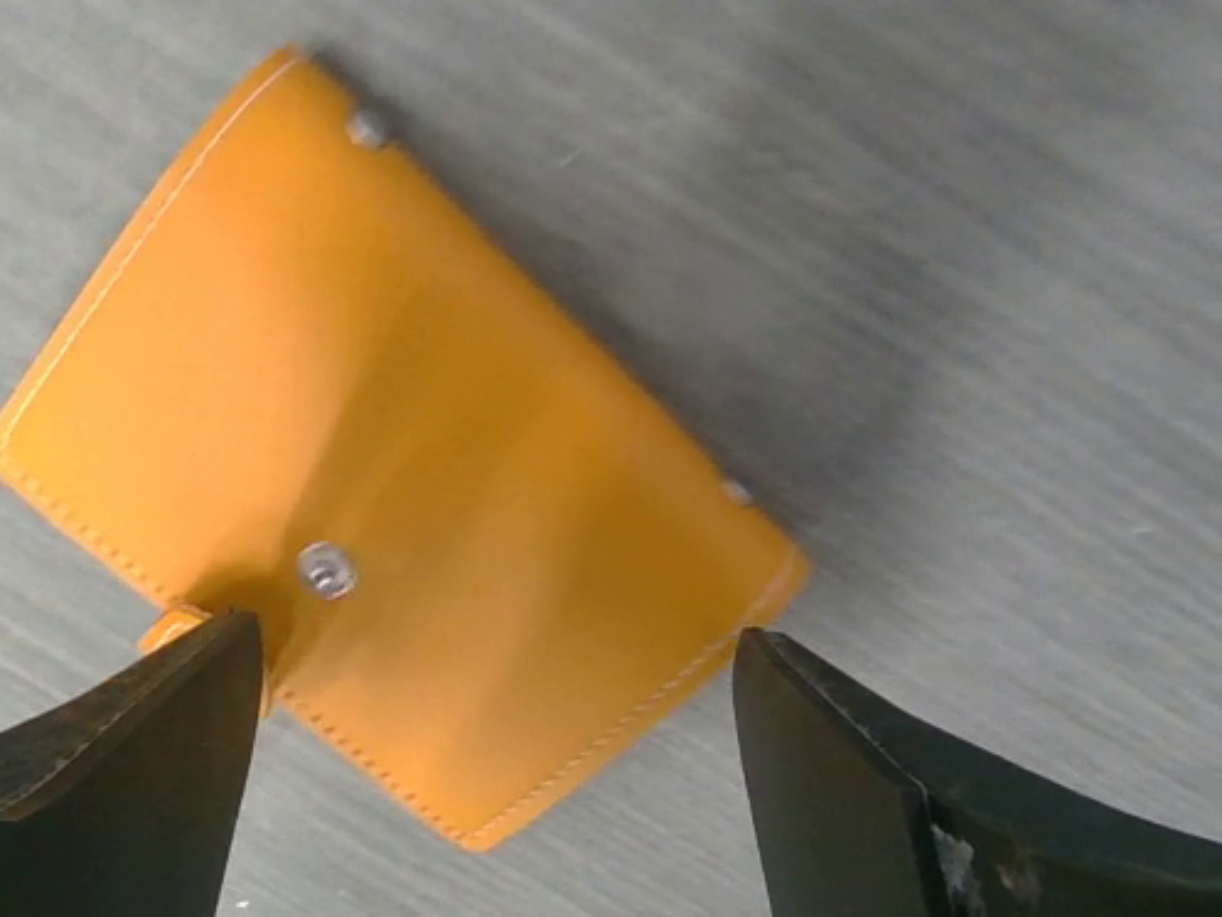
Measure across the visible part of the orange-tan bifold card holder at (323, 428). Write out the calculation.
Actual span ≈ 10.4 cm
Edges: (120, 239), (621, 746)
Apparent span = √((621 - 120)² + (746 - 239)²) = 713 px
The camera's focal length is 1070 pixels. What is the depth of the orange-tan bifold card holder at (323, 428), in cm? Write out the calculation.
Distance from the camera = focal length × actual span / apparent span = 1070 × 10.4 / 713 = 15.6 cm
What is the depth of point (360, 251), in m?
0.14
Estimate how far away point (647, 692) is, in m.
0.16
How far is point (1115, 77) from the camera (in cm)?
13.4
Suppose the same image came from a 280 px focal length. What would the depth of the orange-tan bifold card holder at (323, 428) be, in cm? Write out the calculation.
Distance from the camera = focal length × actual span / apparent span = 280 × 10.4 / 713 = 4.1 cm
